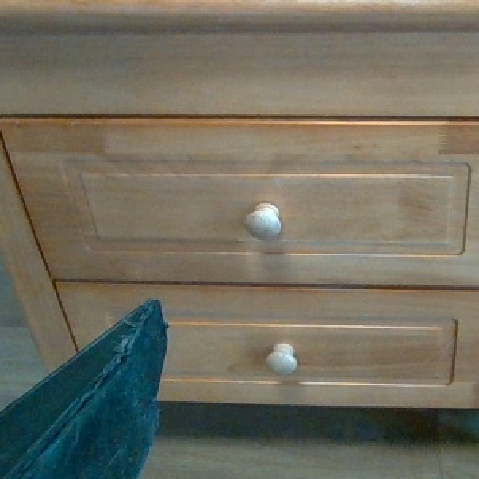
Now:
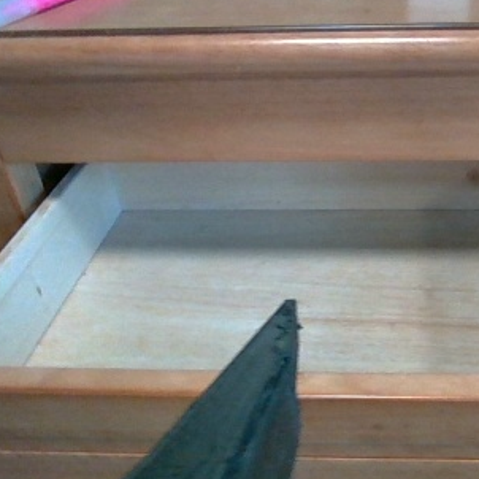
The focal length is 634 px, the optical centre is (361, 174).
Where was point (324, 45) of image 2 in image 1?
out of view
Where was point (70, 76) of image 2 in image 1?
[60, 27]
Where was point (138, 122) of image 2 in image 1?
[125, 75]
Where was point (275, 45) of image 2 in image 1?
out of view
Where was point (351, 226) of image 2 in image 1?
hidden
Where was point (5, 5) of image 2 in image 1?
out of view
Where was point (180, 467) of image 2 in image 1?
on the gripper
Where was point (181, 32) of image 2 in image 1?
out of view
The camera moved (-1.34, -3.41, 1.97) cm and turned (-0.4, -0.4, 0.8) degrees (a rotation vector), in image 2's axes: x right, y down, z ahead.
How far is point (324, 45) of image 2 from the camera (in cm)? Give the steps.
Match in image 1: out of view, so can't triangulate
Estimated depth: about 35.3 cm
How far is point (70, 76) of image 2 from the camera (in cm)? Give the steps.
Match in image 1: (60, 27)
Lens distortion: small
With the camera's turn undone = (60, 27) rotated by (0.4, 0.4, -0.8) degrees = (63, 27)
Disparity in y = 27 - 76 = -49 px
Pixels from centre = 27 - 174 = -147 px
Depth = (focal length * move down - pixels from centre * move ahead) / disparity = (634 * (-3.41) - (-147) * 1.97) / (-49) = (-2161.94 - (-289.59)) / (-49) = -1872.35 / (-49) = 38.2 cm
